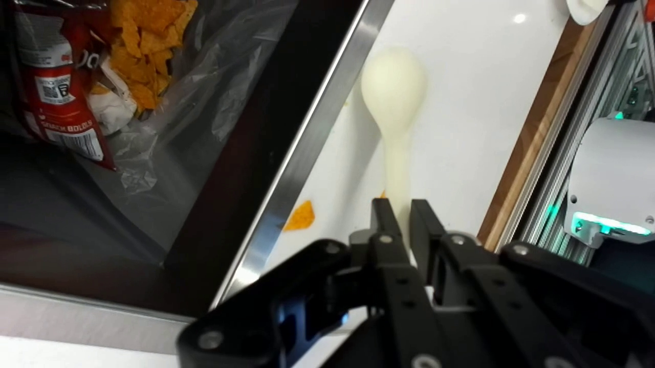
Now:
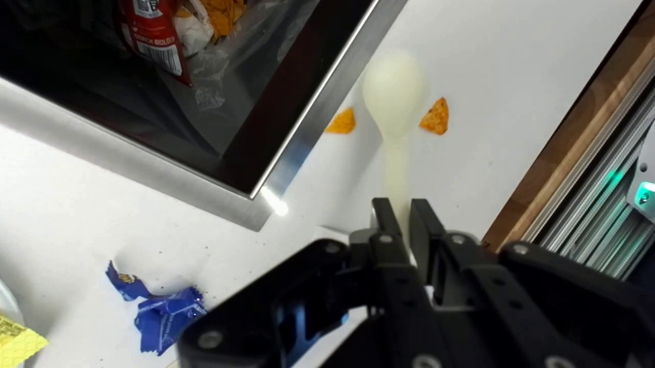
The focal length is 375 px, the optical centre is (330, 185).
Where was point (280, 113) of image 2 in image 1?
[231, 213]
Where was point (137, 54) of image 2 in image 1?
[47, 141]
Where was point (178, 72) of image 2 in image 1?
[98, 158]
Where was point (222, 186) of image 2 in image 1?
[171, 318]
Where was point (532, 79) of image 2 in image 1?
[475, 139]
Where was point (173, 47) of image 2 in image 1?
[90, 131]
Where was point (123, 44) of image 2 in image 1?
[28, 133]
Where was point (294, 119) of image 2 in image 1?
[249, 222]
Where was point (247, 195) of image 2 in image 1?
hidden
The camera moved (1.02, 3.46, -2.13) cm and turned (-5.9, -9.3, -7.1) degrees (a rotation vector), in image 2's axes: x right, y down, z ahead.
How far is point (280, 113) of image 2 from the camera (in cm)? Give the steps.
Same point in image 1: (231, 213)
Lens distortion: small
With the camera's turn undone = (231, 213) rotated by (5.9, 9.3, 7.1) degrees = (294, 166)
Parallax in y = 166 - 113 = 53 px
Pixels from centre = 166 - 185 = -19 px
Depth = (focal length · move down - pixels from centre · move ahead) / parallax = (375 · 3.46 - (-19) · (-2.13)) / 53 = (1297.5 - 40.47) / 53 = 1257.03 / 53 = 23.7 cm
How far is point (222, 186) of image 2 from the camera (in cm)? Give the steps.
Same point in image 1: (171, 318)
Lens distortion: small
With the camera's turn undone = (171, 318) rotated by (5.9, 9.3, 7.1) degrees = (230, 255)
Parallax in y = 255 - 186 = 69 px
Pixels from centre = 255 - 185 = 70 px
Depth = (focal length · move down - pixels from centre · move ahead) / parallax = (375 · 3.46 - 70 · (-2.13)) / 69 = (1297.5 - (-149.1)) / 69 = 1446.6 / 69 = 21.0 cm
